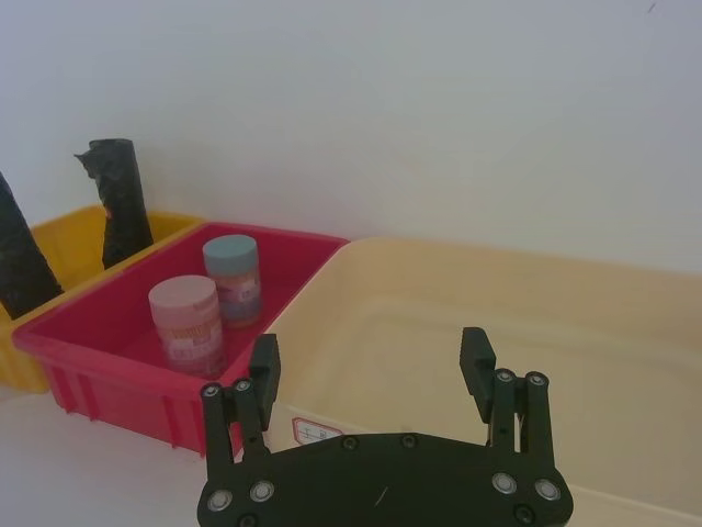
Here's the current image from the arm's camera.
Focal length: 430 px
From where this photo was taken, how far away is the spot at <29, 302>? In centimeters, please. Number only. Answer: 36.8
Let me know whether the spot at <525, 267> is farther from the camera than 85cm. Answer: No.
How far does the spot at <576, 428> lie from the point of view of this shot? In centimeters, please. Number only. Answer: 31.2
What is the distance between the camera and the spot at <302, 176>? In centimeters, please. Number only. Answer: 44.4
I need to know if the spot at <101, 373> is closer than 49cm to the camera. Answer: Yes.
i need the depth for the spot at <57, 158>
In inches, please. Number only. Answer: 21.6
